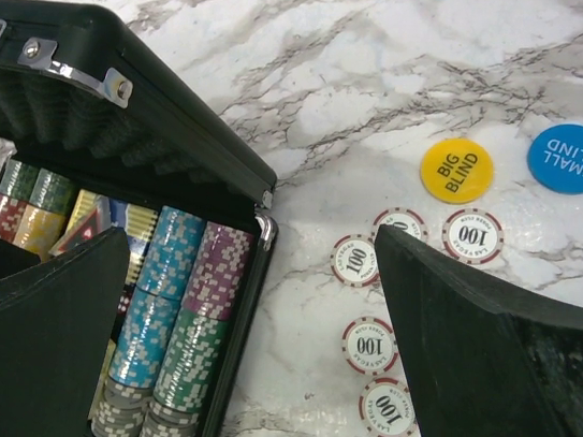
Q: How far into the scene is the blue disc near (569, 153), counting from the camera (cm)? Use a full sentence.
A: The camera sees the blue disc near (569, 153) at a depth of 29.2 centimetres.
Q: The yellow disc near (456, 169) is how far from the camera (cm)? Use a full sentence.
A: The distance from the camera to the yellow disc near (456, 169) is 31.5 centimetres.
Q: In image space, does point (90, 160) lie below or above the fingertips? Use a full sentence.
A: In the image, point (90, 160) is above the fingertips.
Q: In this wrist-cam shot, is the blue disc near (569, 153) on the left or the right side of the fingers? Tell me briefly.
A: The blue disc near (569, 153) lies to the gripper's right.
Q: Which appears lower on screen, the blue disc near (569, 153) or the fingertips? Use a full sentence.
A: The fingertips are lower in the picture.
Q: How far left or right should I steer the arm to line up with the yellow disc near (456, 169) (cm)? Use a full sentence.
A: For the fingers to line up with the yellow disc near (456, 169), the hand should shift 14.9 centimetres to the right.
